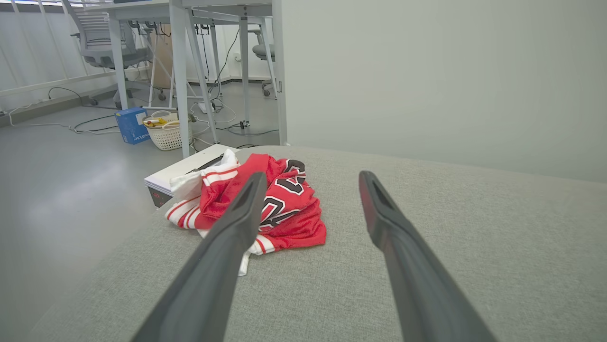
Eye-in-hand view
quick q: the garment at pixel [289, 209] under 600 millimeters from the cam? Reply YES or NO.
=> YES
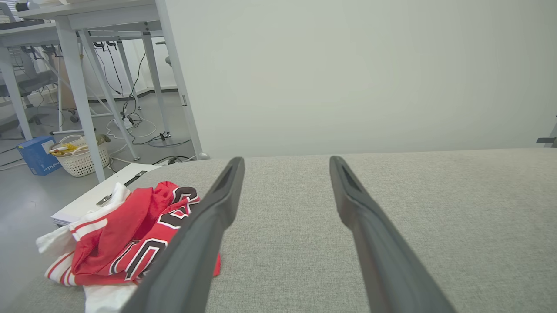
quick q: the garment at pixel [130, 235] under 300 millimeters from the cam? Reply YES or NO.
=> YES
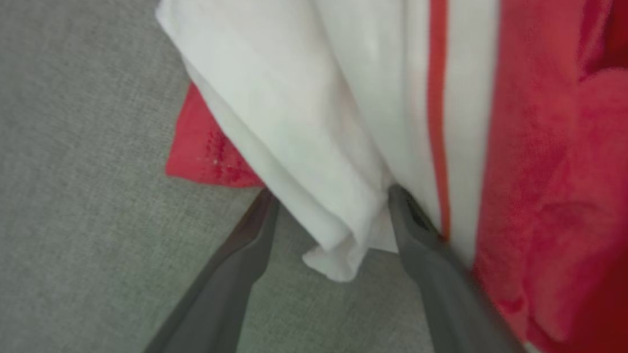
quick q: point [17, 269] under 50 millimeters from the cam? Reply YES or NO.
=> NO
